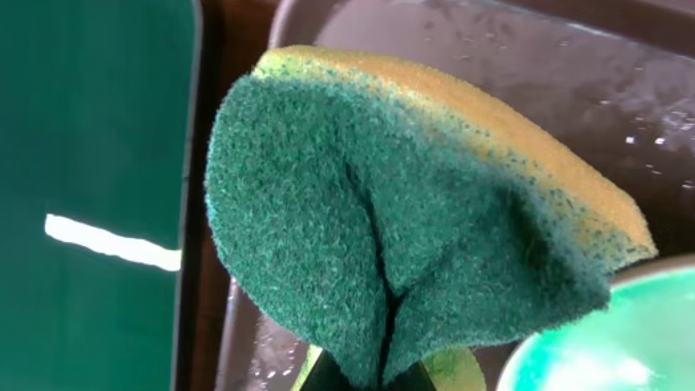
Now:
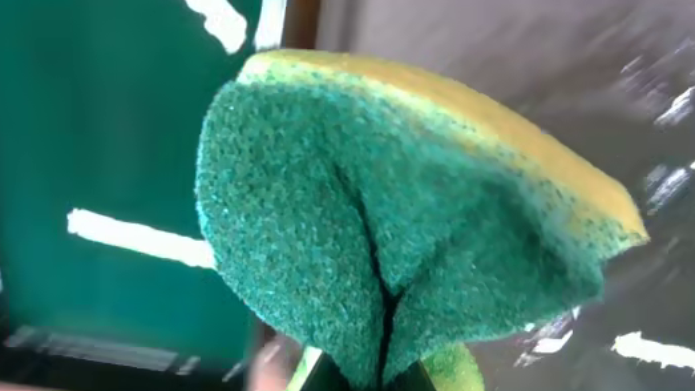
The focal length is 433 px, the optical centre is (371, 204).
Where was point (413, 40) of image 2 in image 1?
hidden
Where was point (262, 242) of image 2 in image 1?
moved
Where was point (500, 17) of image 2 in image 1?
[486, 72]
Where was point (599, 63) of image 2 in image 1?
[601, 131]
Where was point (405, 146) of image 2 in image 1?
moved
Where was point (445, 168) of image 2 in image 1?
moved
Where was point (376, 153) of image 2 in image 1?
moved
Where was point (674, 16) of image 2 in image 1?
[690, 84]
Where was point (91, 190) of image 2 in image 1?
out of view
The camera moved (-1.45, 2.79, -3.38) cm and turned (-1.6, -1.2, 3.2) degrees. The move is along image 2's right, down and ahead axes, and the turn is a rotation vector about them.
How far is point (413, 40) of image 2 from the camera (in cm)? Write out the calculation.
Same point in image 1: hidden, so can't triangulate
Depth ≈ 20.3 cm
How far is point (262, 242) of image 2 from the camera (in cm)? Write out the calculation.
Same point in image 1: it moved, so can't triangulate
Depth ≈ 7.4 cm
